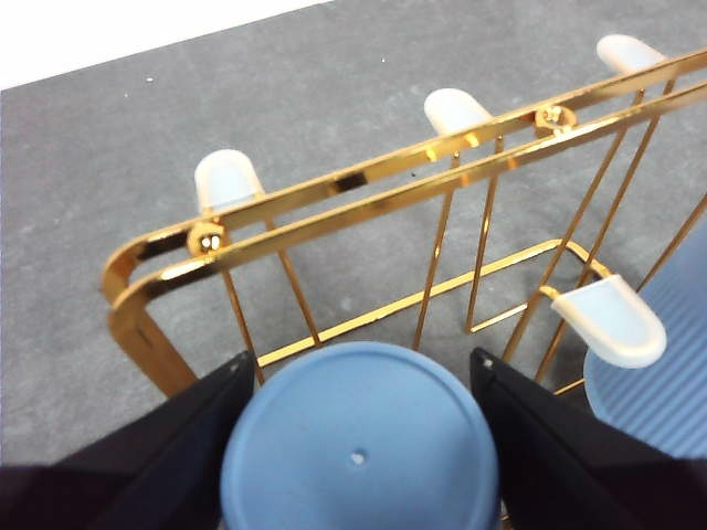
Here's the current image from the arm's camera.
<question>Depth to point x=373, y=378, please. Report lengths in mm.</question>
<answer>approx. 105 mm</answer>
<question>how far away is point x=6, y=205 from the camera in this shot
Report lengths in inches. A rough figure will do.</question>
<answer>approx. 15 in</answer>
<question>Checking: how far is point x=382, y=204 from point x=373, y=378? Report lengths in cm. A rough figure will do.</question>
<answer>approx. 4 cm</answer>
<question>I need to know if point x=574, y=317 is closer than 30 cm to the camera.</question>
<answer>yes</answer>
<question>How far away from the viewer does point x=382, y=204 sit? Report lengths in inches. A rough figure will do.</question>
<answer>approx. 5 in</answer>
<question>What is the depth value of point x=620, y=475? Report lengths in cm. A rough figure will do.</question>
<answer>approx. 7 cm</answer>
